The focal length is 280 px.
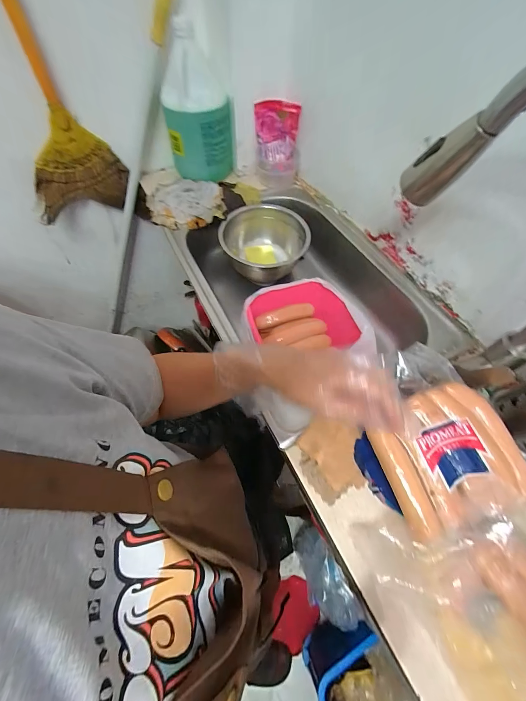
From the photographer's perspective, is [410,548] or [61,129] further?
[61,129]

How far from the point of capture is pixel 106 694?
0.467ft

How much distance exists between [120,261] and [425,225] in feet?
2.99

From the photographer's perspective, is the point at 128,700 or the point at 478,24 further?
the point at 478,24

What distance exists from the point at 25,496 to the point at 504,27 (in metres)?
0.70

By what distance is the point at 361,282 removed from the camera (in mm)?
744

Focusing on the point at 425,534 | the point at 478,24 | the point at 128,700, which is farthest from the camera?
the point at 478,24

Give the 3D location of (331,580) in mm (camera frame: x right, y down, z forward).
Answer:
(173, 584, 710)

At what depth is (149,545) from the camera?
19.8 cm

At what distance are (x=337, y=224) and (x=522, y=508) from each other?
24.48 inches

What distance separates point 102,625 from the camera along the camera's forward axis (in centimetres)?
15.9

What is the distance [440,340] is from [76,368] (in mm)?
533

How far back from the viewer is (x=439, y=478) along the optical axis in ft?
1.07

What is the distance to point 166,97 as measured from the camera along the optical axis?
0.56 m

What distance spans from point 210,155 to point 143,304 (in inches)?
25.03

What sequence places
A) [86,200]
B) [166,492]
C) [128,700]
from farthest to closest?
[86,200], [166,492], [128,700]

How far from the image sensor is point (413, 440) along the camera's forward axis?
1.108 ft

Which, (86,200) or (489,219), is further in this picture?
(86,200)

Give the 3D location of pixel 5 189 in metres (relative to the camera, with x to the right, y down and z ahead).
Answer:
(-0.521, -0.326, 0.566)

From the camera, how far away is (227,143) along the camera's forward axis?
65.2 cm

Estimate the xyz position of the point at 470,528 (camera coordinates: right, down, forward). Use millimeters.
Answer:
(227, 194, 305)

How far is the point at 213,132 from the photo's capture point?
0.62 metres

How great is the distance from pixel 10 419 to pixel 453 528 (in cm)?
41.2
